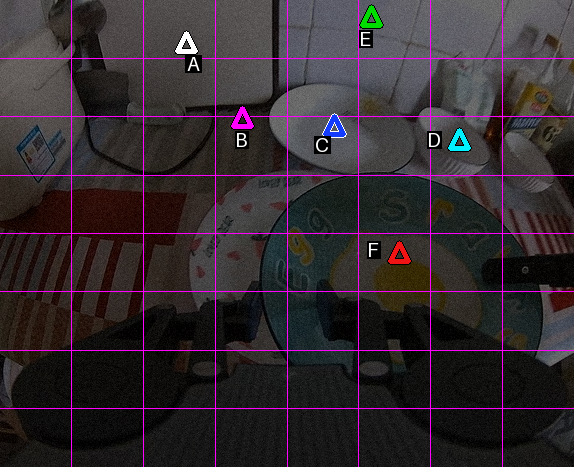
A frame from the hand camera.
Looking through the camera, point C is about 388 millimetres away.
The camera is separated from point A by 306 millimetres.
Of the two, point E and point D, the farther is point D.
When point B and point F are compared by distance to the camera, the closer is point F.
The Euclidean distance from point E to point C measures 180 millimetres.
